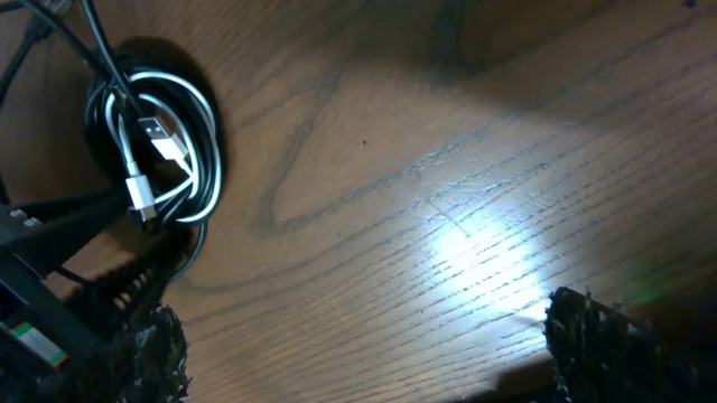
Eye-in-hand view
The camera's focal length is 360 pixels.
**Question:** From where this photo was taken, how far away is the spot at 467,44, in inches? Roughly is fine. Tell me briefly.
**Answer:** The spot at 467,44 lies at roughly 7 in from the camera.

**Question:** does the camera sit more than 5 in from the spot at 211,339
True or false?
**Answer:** True

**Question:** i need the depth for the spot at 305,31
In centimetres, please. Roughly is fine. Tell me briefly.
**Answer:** The distance from the camera to the spot at 305,31 is 19 cm.

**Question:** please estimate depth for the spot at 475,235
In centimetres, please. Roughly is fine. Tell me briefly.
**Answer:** The camera is separated from the spot at 475,235 by 19 cm.

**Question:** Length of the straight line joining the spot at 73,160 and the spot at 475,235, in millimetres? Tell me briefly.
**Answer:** From the spot at 73,160 to the spot at 475,235 it is 289 mm.

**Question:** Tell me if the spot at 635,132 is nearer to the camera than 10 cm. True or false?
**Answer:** False

